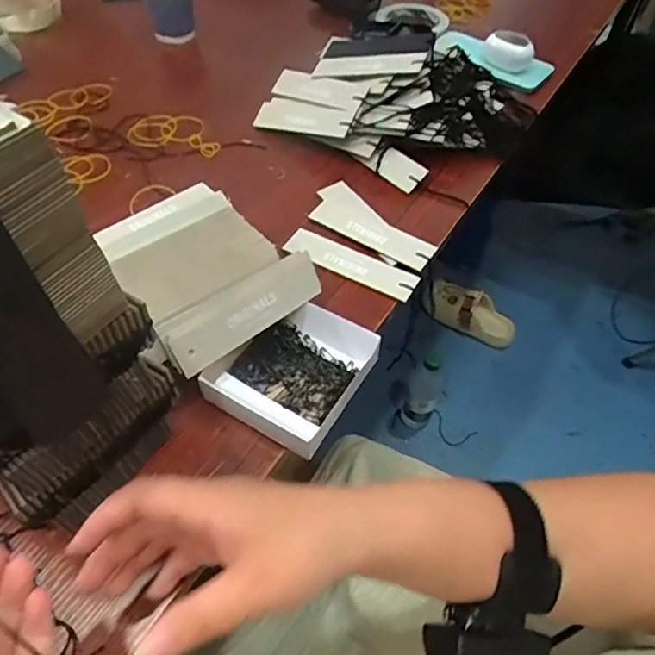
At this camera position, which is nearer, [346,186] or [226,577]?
[226,577]

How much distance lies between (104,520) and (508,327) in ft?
4.128

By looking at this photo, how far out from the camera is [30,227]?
218 mm

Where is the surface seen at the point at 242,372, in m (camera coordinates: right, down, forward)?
(-0.066, 0.035, 0.427)

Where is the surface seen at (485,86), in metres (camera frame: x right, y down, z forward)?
(0.177, -0.269, 0.616)

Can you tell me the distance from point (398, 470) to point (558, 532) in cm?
31.6

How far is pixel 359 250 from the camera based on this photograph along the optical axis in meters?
0.518

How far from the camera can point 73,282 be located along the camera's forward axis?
0.250 metres

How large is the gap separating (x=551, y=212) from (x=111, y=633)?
158.0 cm

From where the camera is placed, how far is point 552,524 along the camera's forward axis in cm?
32.8

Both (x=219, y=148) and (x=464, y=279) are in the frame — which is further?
(x=464, y=279)

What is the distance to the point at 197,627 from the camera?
24.2 centimetres

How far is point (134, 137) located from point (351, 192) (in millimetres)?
262

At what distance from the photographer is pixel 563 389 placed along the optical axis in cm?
134.4

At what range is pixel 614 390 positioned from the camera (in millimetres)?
1315

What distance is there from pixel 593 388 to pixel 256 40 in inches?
42.18

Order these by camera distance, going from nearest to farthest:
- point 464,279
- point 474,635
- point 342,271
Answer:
point 474,635, point 342,271, point 464,279

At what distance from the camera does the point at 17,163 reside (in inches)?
7.92

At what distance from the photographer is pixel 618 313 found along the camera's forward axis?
53.08 inches

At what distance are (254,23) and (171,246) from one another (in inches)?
21.95

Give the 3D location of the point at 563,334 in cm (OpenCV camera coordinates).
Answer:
(59.1, 1.8, 138.2)

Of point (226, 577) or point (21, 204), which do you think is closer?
point (21, 204)

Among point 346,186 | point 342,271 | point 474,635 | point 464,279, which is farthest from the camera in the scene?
point 464,279
